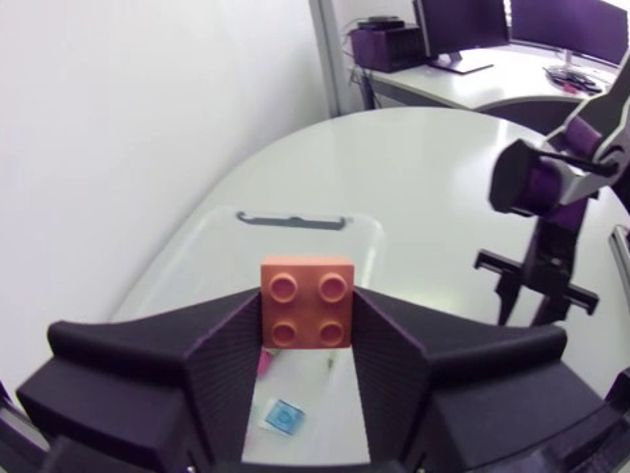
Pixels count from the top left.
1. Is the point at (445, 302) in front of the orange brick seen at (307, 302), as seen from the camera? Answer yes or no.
No.
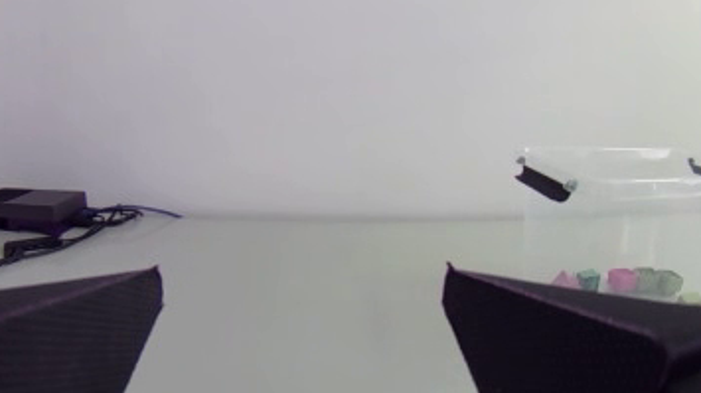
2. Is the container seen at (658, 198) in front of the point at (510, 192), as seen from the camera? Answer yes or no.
Yes.
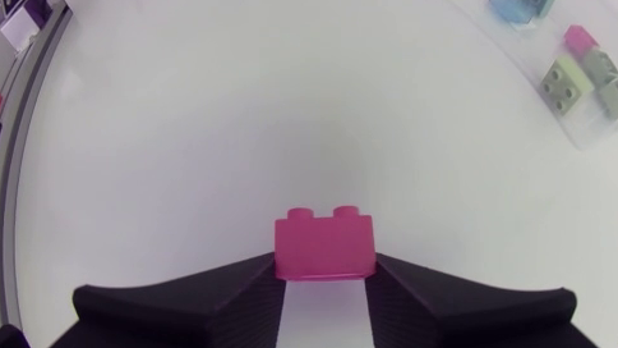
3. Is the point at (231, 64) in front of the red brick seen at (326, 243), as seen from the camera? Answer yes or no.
No.
